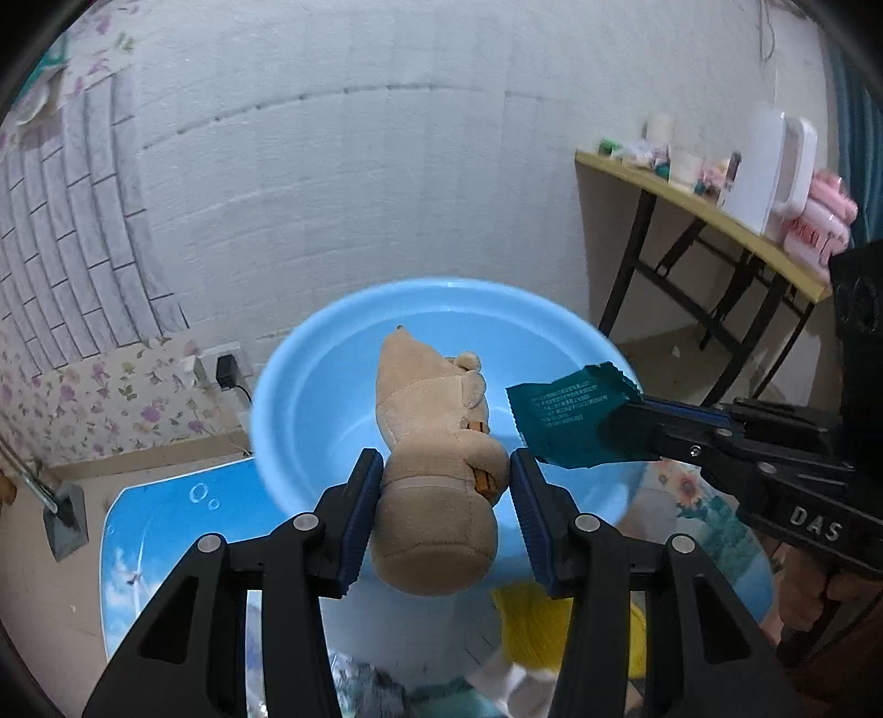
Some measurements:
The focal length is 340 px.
[INFO] the tan plush toy breadth (centimeters): 4.2
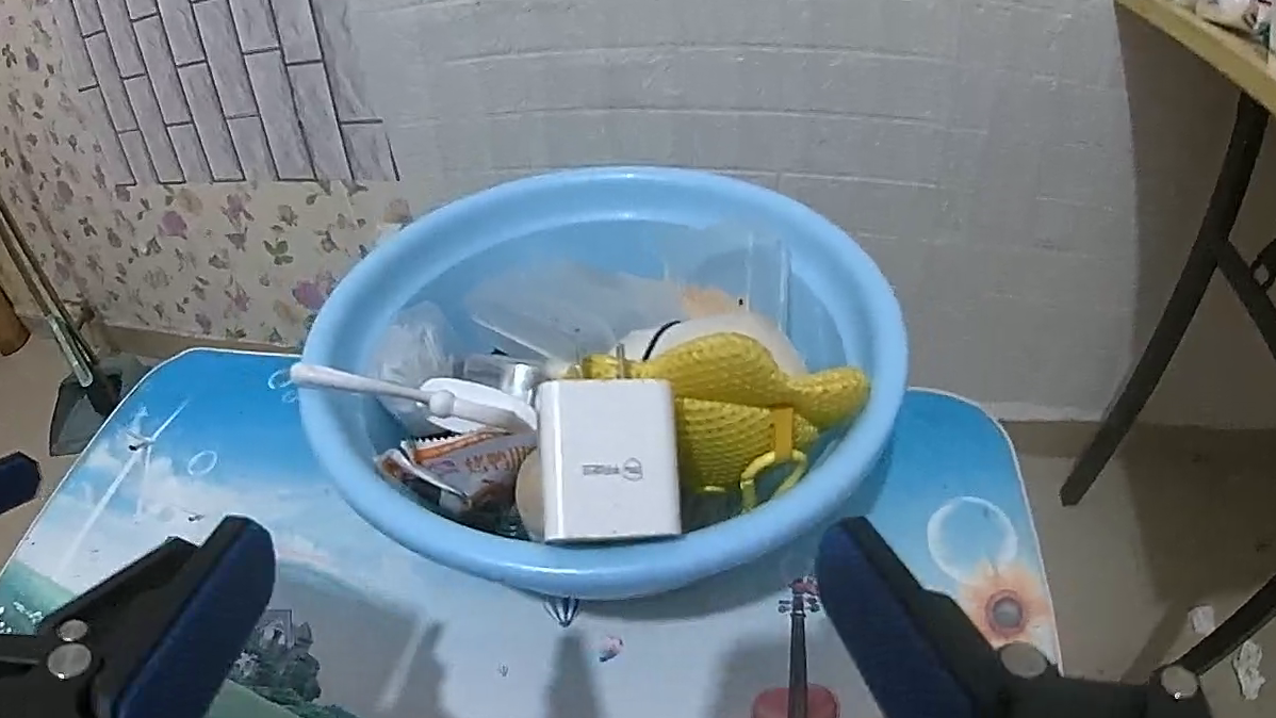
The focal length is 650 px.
[INFO] the white plug-in charger breadth (centimeters): 3.7
